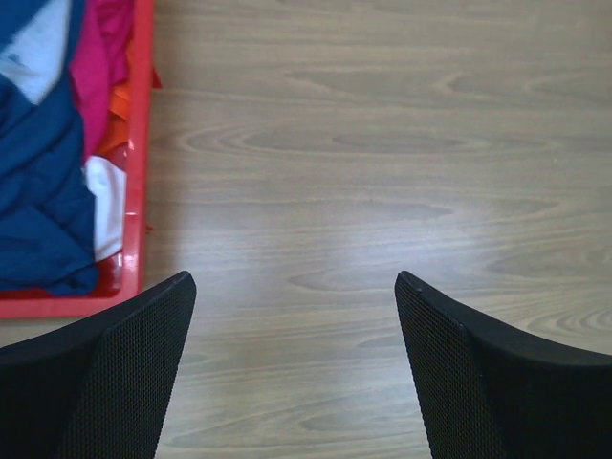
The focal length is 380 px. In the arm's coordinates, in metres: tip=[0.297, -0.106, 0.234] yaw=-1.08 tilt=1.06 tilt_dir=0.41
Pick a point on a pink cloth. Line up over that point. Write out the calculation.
Pink cloth: at (98, 66)
Spot straight below the gripper: (266, 294)
Offset right in the image: about -0.155 m
Offset up in the image: about 0.197 m
Image right, in the arm's axes = (cos(yaw), sin(yaw)) = (cos(-1.08), sin(-1.08)) = (0.471, -0.882)
Image up, in the arm's axes = (-sin(yaw), cos(yaw)) = (0.882, 0.471)
Move = offset right * image right + offset up * image up = -0.155 * (0.471, -0.882) + 0.197 * (0.882, 0.471) = (0.101, 0.229) m
Target = tip + move = (0.297, -0.106) + (0.101, 0.229) = (0.398, 0.123) m
Length of the move = sqrt(0.101^2 + 0.229^2) = 0.250 m
Already lined up (within 0.02 m)? 0.250 >= 0.02, so no
